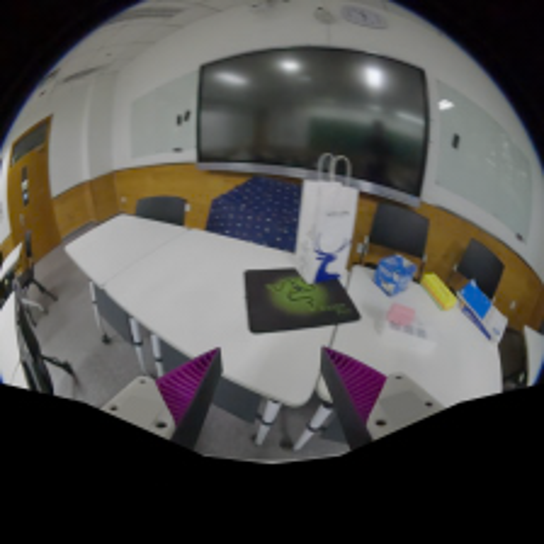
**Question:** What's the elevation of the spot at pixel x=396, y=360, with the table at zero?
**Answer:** Its height is 0 mm.

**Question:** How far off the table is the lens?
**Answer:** It's 395 mm up.

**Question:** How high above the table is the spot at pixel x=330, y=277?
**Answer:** Its height is 16 mm.

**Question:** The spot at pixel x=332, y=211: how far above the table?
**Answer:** It's 229 mm up.

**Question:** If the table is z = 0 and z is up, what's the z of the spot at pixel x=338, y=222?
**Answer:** It's 199 mm up.

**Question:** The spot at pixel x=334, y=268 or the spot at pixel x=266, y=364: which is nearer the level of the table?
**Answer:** The spot at pixel x=266, y=364 is lower.

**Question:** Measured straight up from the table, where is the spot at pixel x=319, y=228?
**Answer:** Its height is 184 mm.

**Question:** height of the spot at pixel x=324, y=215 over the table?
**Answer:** Its height is 218 mm.

